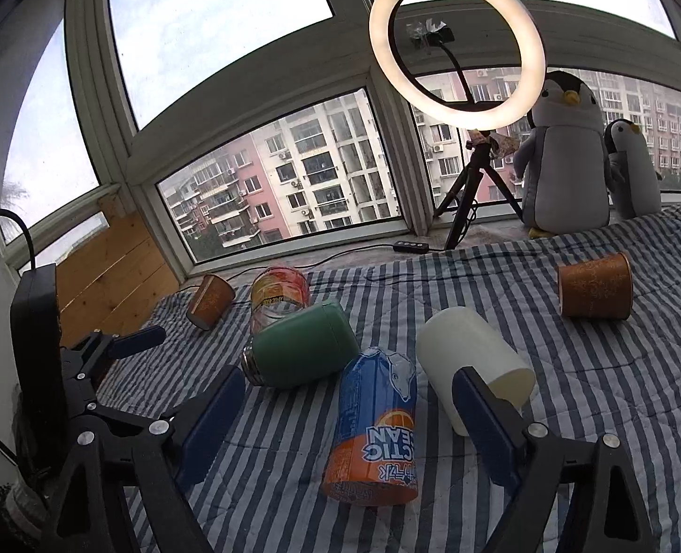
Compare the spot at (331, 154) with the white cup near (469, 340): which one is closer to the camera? The white cup near (469, 340)
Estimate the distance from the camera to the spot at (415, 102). 38.5 centimeters
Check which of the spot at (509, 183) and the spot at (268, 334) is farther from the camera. The spot at (509, 183)
